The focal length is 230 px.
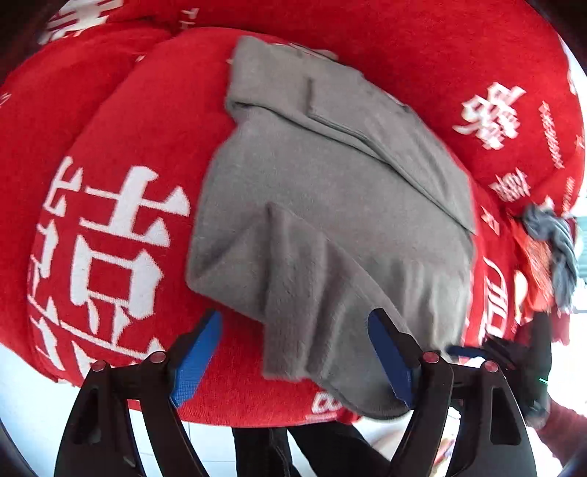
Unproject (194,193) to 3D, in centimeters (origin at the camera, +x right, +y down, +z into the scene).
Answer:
(-7.3, -4.1, 15.1)

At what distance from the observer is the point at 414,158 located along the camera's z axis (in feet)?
0.783

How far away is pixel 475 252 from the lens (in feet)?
1.121

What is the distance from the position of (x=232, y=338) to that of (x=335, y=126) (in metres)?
0.204

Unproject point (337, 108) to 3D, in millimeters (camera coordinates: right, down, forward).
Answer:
(44, -143, 192)

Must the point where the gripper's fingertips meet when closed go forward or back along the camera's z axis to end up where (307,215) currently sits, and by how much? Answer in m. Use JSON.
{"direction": "forward", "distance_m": 0.039}

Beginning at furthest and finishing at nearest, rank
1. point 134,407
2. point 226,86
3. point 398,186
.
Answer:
point 398,186, point 226,86, point 134,407

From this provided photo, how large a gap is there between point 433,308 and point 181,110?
0.331 meters

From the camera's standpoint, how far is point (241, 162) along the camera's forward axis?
15.0 centimetres

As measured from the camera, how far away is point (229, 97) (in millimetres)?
156

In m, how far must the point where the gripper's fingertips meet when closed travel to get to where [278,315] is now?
0.011

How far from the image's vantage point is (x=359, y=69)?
27.9cm

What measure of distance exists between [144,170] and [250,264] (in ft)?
0.368

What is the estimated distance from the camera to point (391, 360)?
7.5 cm

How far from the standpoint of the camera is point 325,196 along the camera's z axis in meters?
0.180

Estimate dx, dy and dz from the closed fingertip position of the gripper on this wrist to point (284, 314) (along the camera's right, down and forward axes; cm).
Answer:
(-0.5, 0.4, 0.2)

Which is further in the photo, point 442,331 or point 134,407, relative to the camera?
point 442,331

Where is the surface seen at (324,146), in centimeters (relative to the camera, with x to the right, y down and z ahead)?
(2.8, -9.3, 18.6)

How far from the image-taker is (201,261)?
0.460 ft

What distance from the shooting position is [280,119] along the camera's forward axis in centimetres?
16.6

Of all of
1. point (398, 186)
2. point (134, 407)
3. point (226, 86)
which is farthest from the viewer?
point (398, 186)

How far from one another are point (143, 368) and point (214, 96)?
0.222 metres

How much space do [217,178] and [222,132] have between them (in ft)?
0.193

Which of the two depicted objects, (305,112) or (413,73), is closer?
(305,112)

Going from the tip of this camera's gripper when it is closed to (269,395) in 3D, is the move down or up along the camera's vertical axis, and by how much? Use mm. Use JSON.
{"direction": "down", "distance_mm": 85}

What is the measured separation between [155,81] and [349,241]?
0.259 metres
